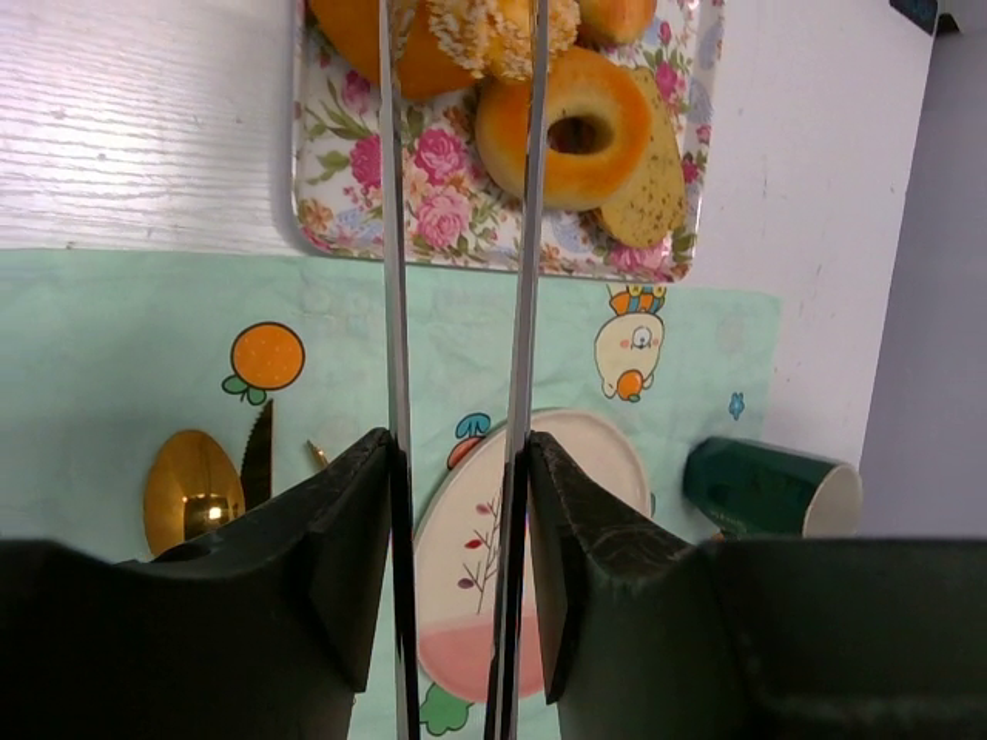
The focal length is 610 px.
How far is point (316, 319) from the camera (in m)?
0.306
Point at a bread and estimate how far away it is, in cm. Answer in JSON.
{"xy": [639, 216], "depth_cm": 38.7}
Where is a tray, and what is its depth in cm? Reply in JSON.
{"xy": [460, 219], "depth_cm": 34.3}
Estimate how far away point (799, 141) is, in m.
0.526
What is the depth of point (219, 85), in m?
0.264
